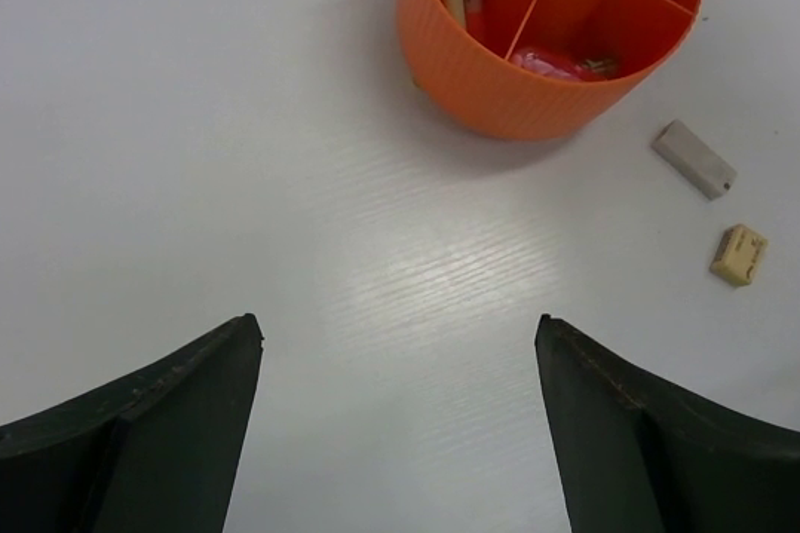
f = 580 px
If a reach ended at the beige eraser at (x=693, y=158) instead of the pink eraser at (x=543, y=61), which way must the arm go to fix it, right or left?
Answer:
left
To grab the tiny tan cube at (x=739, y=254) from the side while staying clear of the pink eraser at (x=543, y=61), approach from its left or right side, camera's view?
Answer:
right
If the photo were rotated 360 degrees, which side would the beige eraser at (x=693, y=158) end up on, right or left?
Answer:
right
